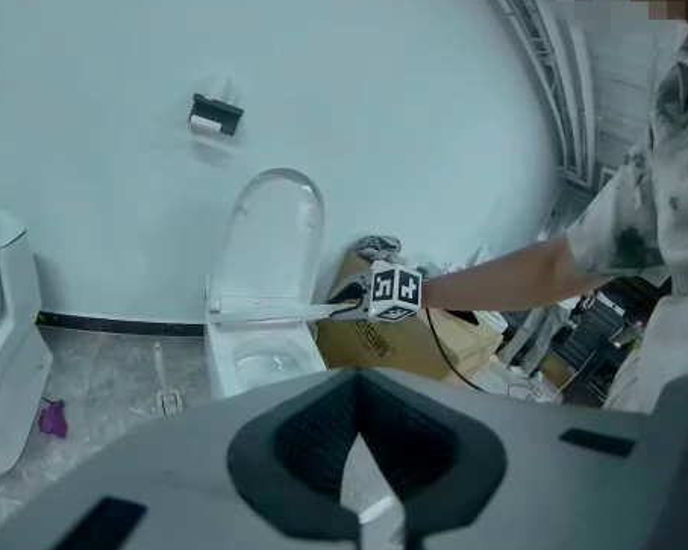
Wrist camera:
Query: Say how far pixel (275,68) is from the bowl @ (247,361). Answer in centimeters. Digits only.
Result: 114.8
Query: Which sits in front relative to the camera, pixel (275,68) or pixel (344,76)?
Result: pixel (275,68)
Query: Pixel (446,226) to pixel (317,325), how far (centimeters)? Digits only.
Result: 126.6
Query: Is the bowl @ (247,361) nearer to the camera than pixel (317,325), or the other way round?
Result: bowl @ (247,361)
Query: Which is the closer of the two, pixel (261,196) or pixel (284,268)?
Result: pixel (261,196)
